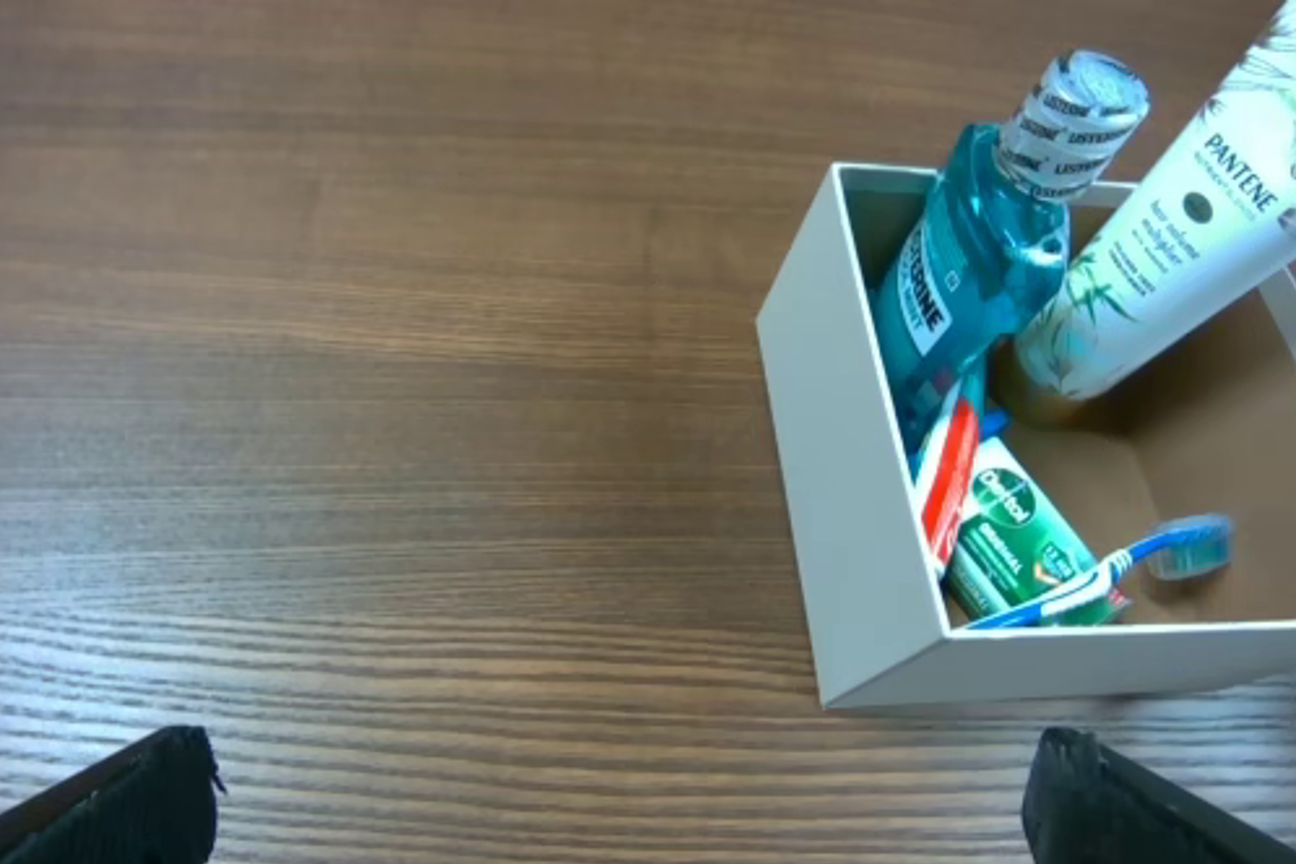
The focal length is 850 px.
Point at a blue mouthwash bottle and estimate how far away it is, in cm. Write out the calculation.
Pixel: (974, 277)
Endpoints: (927, 207), (1061, 282)
Size in the image = sqrt((1061 - 927)^2 + (282 - 207)^2) = 154 px
True size: about 5.4 cm
Depth = focal length * true size / size in the image = 850 * 5.4 / 154 = 29.8 cm
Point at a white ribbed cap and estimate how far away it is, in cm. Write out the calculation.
Pixel: (1068, 131)
Endpoints: (1031, 94), (1113, 157)
Size in the image = sqrt((1113 - 1031)^2 + (157 - 94)^2) = 103 px
True size: about 3.1 cm
Depth = focal length * true size / size in the image = 850 * 3.1 / 103 = 25.6 cm
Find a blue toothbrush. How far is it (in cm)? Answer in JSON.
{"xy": [1188, 545], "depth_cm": 34.6}
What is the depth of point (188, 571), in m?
0.316
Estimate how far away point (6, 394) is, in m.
0.337
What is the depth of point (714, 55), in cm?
49.5
